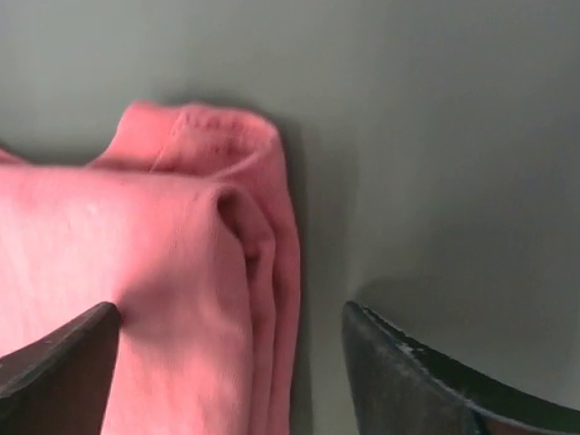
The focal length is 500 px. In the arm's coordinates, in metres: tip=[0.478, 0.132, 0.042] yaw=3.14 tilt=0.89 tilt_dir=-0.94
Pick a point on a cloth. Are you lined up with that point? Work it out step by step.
Cloth: pixel (173, 228)
Where the gripper would land, going straight down: (229, 309)
Offset right in the picture ≈ -0.008 m
Offset up in the picture ≈ 0.025 m
Picture right, in the arm's axes = (cos(yaw), sin(yaw)) = (cos(3.14), sin(3.14)) = (-1.000, 0.002)
Picture up, in the arm's axes = (-sin(yaw), cos(yaw)) = (-0.002, -1.000)
Move = offset right * picture right + offset up * picture up = -0.008 * (-1.000, 0.002) + 0.025 * (-0.002, -1.000) = (0.008, -0.025) m
New position = tip + move = (0.478, 0.132) + (0.008, -0.025) = (0.486, 0.107) m
Length of the move = sqrt(0.008^2 + (-0.025)^2) = 0.026 m
Lined up (within 0.02 m)? 0.026 >= 0.02, so no
